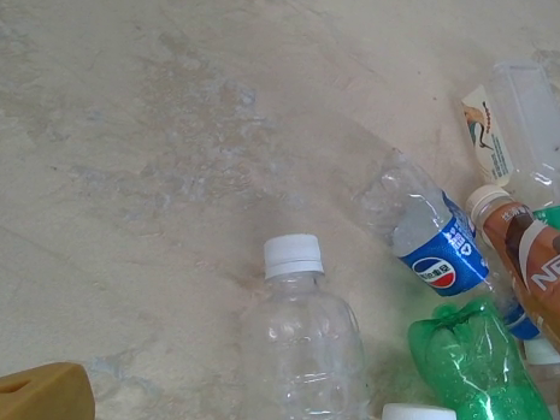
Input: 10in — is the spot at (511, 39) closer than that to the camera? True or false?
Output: false
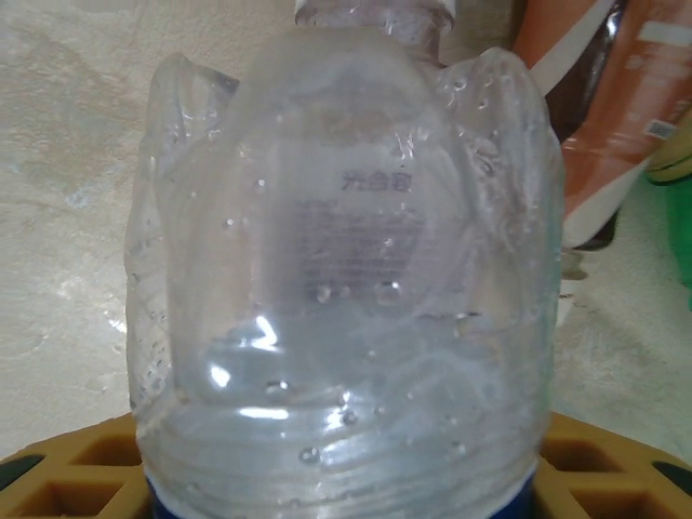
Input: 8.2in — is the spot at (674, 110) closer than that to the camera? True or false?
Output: true
